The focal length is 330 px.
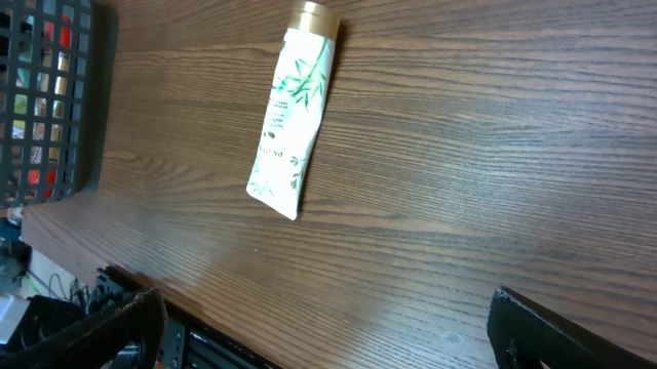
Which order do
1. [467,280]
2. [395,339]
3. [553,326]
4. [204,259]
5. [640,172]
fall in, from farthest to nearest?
[204,259] → [395,339] → [467,280] → [640,172] → [553,326]

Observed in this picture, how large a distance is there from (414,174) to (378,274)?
0.333ft

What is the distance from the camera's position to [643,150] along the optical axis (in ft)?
0.729

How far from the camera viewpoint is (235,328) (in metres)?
0.419

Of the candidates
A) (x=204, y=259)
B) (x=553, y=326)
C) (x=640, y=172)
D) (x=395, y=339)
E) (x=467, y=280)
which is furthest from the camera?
(x=204, y=259)

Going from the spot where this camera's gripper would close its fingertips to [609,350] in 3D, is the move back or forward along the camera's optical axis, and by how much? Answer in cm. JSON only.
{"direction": "back", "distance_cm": 3.5}

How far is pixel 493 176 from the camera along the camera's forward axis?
0.269 metres

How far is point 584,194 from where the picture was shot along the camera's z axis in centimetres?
23.8

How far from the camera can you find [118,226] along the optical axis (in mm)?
560

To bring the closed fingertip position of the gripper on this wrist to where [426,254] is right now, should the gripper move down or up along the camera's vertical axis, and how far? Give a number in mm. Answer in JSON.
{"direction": "down", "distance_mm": 30}

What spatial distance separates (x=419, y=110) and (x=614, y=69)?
0.137m

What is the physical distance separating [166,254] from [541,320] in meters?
0.511

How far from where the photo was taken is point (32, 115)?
48.3cm

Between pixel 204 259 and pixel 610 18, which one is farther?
pixel 204 259

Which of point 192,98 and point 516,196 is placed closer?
point 516,196

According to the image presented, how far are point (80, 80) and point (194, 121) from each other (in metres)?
0.237

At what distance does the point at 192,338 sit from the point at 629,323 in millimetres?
446

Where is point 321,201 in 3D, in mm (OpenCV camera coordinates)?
(-4, 20, 353)

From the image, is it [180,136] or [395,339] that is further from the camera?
[180,136]

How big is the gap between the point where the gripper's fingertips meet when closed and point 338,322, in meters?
0.272

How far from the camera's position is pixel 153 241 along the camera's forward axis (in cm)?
51.0

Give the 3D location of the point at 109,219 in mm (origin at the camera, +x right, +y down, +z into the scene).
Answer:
(-377, 65, 576)

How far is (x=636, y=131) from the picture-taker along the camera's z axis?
224mm

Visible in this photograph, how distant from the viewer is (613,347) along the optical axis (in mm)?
61

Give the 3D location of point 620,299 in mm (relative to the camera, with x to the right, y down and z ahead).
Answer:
(204, 81, 228)

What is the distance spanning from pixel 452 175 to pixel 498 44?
0.112 meters

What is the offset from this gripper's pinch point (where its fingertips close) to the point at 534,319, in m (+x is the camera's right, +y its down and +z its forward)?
(0.048, -0.004, -0.020)
